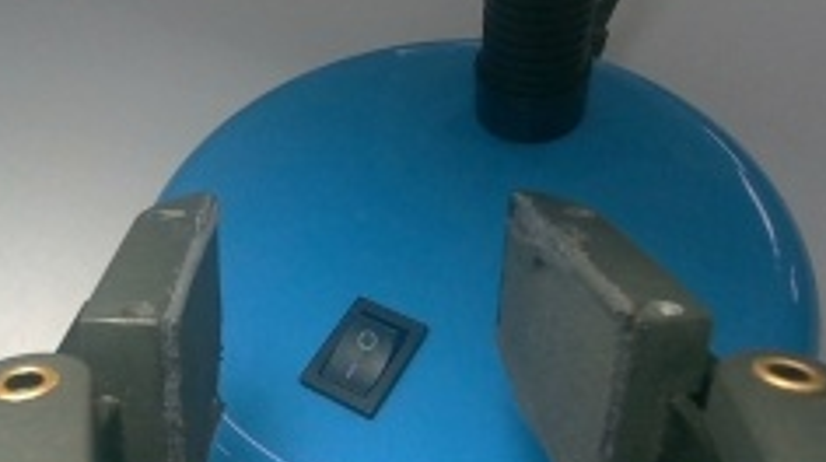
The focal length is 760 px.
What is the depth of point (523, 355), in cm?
10.1
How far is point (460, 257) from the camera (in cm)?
14.8
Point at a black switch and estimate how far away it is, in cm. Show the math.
Pixel: (362, 358)
Opposite edges: (337, 396), (393, 312)
Size in pixels = sqrt((393 - 337)**2 + (396 - 312)**2) = 101 px
Real size ~ 1.9 cm
Distance = focal length * real size / size in pixels = 760 * 1.9 / 101 = 14.3 cm
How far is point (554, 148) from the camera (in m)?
0.162
